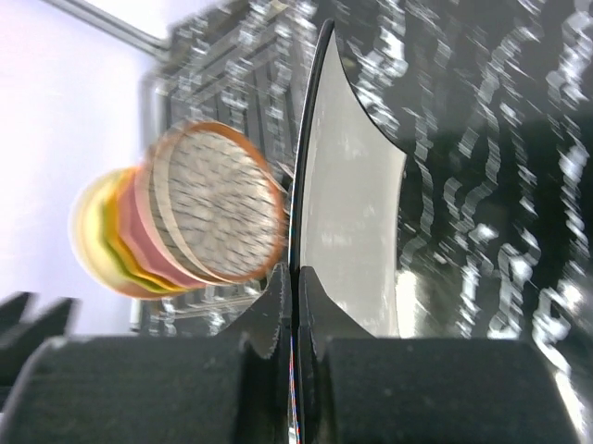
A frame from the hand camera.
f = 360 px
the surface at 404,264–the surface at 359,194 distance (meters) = 0.27
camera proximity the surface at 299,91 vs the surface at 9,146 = surface at 299,91
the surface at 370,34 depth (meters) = 0.49
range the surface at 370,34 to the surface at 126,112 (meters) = 0.57
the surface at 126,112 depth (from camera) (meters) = 0.80
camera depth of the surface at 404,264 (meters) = 0.43
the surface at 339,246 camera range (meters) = 0.17
